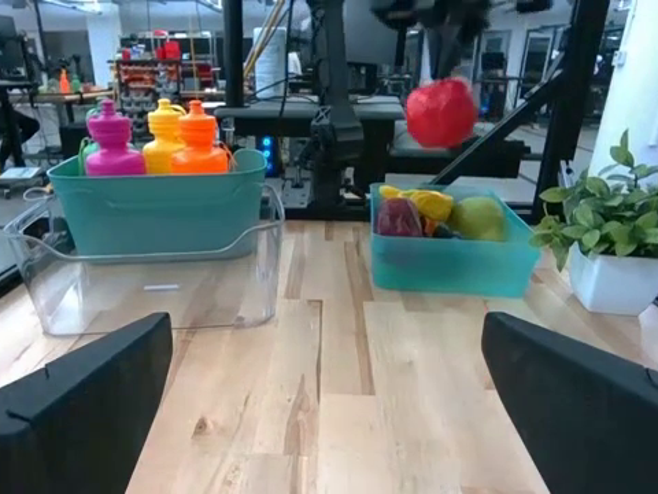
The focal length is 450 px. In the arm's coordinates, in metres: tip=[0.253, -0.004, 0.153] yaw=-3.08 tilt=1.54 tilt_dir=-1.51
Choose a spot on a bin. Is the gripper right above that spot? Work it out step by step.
Bin: pixel (451, 269)
Where the gripper would land: below the picture
Error right in the picture ~ 0.168 m
Error up in the picture ~ 0.358 m
Picture right, in the arm's axes = (cos(yaw), sin(yaw)) = (cos(-3.08), sin(-3.08)) = (-0.998, -0.062)
Picture up, in the arm's axes = (-sin(yaw), cos(yaw)) = (0.062, -0.998)
Move = error right * picture right + error up * picture up = 0.168 * (-0.998, -0.062) + 0.358 * (0.062, -0.998) = (-0.145, -0.368) m
Goal = tip + move = (0.253, -0.004) + (-0.145, -0.368) = (0.108, -0.372) m
Length of the move = sqrt((-0.145)**2 + (-0.368)**2) = 0.396 m
Lined up (within 0.02 m)? 0.396 >= 0.02, so no
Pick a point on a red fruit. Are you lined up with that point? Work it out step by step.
Red fruit: pixel (440, 113)
Where the gripper would land: below the picture
Error right in the picture ~ 0.150 m
Error up in the picture ~ 0.403 m
Picture right, in the arm's axes = (cos(yaw), sin(yaw)) = (cos(-3.08), sin(-3.08)) = (-0.998, -0.062)
Picture up, in the arm's axes = (-sin(yaw), cos(yaw)) = (0.062, -0.998)
Move = error right * picture right + error up * picture up = 0.150 * (-0.998, -0.062) + 0.403 * (0.062, -0.998) = (-0.125, -0.411) m
Goal = tip + move = (0.253, -0.004) + (-0.125, -0.411) = (0.128, -0.415) m
Length of the move = sqrt((-0.125)**2 + (-0.411)**2) = 0.430 m
Lined up (within 0.02 m)? 0.430 >= 0.02, so no
